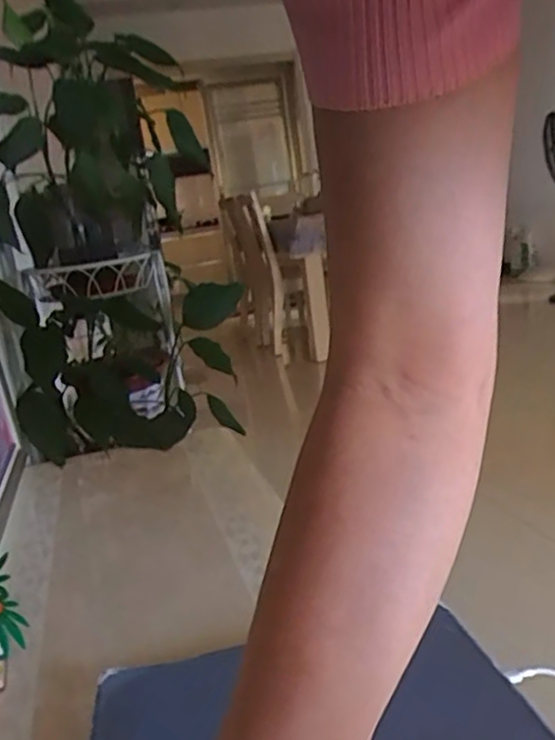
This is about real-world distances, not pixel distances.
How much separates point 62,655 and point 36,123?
934 millimetres

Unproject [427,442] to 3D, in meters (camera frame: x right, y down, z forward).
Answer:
(0.064, 0.031, 0.283)

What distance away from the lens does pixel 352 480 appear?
0.272m

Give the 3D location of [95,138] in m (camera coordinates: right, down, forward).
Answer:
(-0.338, -0.430, 1.227)

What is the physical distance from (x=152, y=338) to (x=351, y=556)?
1.251 m

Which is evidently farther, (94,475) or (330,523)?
(94,475)

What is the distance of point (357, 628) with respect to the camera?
0.241 m

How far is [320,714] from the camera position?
22.1cm

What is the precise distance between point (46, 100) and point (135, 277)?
0.341 meters

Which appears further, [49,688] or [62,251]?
[62,251]

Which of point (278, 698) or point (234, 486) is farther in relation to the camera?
point (234, 486)

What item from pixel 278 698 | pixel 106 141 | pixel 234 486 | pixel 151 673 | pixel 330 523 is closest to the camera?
pixel 278 698

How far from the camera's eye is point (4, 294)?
1.031 m

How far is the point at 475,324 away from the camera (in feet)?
0.951

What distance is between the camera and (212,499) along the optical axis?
80.0cm

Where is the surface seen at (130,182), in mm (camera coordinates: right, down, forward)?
(-300, -381, 1344)

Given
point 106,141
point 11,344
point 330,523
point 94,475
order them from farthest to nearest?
point 106,141
point 11,344
point 94,475
point 330,523

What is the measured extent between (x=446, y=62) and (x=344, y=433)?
150mm

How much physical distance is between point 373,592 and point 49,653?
0.381 meters

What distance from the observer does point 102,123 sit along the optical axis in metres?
1.251

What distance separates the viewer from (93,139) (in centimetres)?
122.9

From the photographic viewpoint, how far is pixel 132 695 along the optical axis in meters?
0.445

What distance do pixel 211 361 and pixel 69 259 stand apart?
32.4cm
